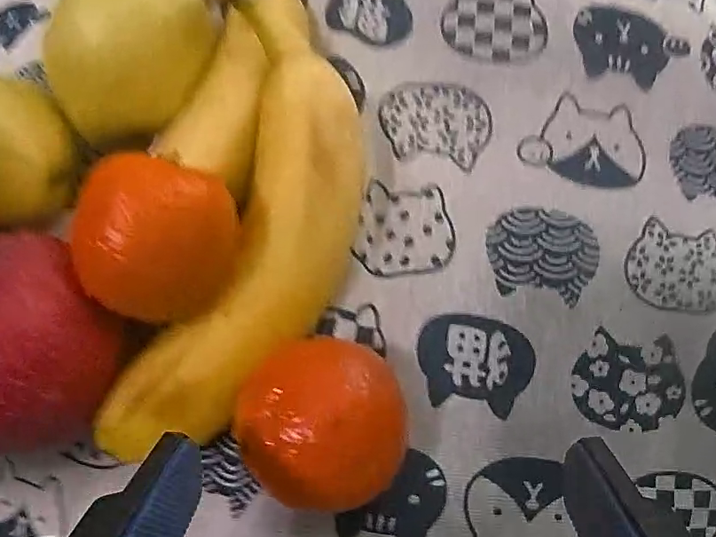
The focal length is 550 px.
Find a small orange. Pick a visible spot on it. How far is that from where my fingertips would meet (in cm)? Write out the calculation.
Where the fingertips would meet: pixel (384, 453), depth ≈ 12.9 cm
Small orange: pixel (321, 422), depth ≈ 13.3 cm
Forward = object depth - fingertip depth = 13.3 - 12.9 = 0.4 cm
Right of the fingertips ≈ -1.5 cm
Down from the fingertips ≈ -0.7 cm
Total distance = √(forward² + right² + down²) = √(0.4² + (-1.5)² + (-0.7)²) = 1.7 cm
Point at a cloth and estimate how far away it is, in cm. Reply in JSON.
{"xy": [669, 260], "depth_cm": 17.9}
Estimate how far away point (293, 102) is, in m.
0.161
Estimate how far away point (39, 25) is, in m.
0.217
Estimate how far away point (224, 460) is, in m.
0.171
